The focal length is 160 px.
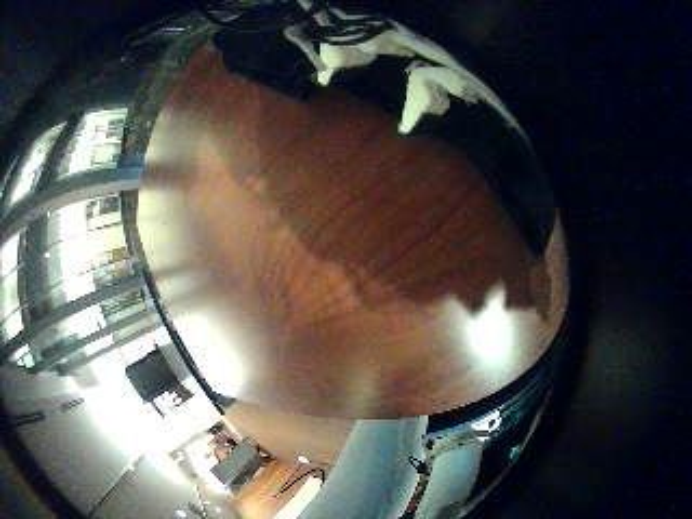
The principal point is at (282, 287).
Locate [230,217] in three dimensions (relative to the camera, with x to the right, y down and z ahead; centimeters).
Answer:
(-4.5, -6.1, 13.0)

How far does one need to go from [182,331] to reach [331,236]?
41.6cm

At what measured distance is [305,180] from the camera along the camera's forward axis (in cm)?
8.4

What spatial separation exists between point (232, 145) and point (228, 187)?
37 mm

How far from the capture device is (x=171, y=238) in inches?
8.94

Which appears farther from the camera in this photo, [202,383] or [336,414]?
[202,383]

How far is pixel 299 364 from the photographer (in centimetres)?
13.8

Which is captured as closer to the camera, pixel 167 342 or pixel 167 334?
pixel 167 334

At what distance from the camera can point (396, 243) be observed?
0.223 ft

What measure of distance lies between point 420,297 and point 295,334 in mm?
92

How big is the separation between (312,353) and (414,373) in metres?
0.077

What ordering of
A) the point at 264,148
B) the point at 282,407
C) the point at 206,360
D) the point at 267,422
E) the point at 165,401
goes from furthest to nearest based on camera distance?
the point at 165,401, the point at 267,422, the point at 206,360, the point at 282,407, the point at 264,148

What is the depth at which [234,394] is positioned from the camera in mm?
289

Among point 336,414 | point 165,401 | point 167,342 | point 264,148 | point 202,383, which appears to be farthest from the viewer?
point 165,401

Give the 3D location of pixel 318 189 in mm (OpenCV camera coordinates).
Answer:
(21, -56, 82)

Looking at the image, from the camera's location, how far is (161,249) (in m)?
0.284

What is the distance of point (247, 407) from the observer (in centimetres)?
242.4

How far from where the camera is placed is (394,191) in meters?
0.060

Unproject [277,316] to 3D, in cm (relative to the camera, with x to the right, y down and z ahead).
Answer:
(-0.3, 2.4, 13.4)

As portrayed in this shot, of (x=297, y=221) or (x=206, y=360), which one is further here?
(x=206, y=360)

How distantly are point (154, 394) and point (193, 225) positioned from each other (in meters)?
5.260

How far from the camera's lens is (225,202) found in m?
0.128

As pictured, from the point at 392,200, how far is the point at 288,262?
73 mm
